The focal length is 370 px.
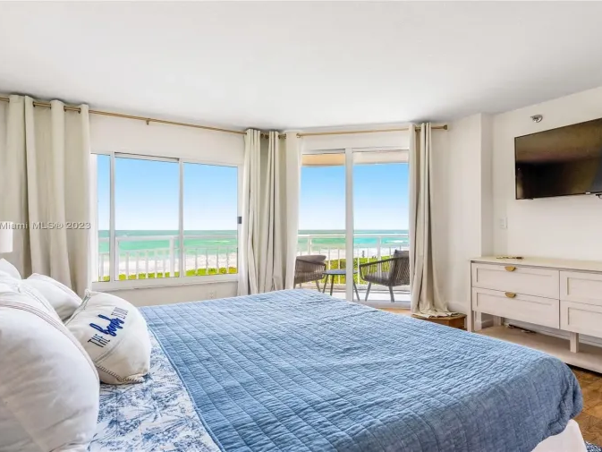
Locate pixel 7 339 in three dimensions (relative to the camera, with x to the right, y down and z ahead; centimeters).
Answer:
(-63, 25, 87)

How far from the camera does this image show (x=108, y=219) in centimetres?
413

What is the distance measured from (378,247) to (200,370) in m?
3.72

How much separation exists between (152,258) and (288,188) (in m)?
1.88

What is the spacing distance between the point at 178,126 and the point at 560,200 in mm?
4068

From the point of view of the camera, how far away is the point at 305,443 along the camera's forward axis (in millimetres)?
882

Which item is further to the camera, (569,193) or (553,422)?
(569,193)

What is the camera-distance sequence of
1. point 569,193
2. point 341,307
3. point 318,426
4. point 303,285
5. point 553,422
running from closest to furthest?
point 318,426
point 553,422
point 341,307
point 569,193
point 303,285

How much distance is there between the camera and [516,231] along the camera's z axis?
3605mm

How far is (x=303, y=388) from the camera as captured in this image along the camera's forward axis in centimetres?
116

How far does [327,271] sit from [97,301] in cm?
346

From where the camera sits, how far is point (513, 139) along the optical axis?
359 cm

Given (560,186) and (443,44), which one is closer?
(443,44)

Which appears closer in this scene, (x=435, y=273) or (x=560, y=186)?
(x=560, y=186)

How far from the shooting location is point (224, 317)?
215cm

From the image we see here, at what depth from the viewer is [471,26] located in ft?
6.90

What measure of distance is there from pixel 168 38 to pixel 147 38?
0.13m

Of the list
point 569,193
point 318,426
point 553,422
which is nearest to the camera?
point 318,426

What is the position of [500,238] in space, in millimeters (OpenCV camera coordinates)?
(2171, 135, 3769)

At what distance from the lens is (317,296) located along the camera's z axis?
2.55 m

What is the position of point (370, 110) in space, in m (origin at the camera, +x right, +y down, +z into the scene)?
(0.74, -1.20, 3.76)

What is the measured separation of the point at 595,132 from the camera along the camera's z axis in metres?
2.72

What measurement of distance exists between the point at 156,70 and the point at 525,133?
11.3 ft
